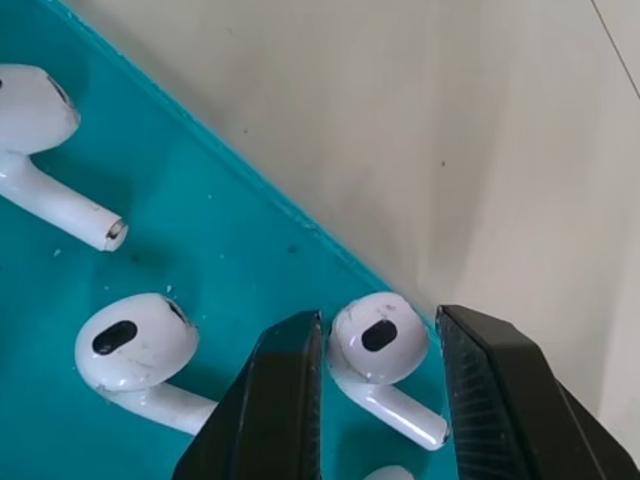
### How far away does the spot at pixel (254, 174) sit from the point where this was shot? Report lengths in centimetres. Just the number.
11.0

### For this image, determine the depth of the spot at pixel (123, 189). Report lengths in centimetres. Just the number.
10.3

### How far away from the viewer does the spot at pixel (163, 226) sit? Report lengths in centimetres. Just the number.
10.5

### Could you estimate how far the spot at pixel (506, 144) is from the camera? Report lengths in centimetres. Just the number.
12.1

### Please verify whether the lens is less than 20 centimeters from the spot at pixel (129, 14).
Yep

### Say how far the spot at pixel (129, 14) is from the spot at pixel (506, 144). Report lengths in centimetres. Just the number.
7.6

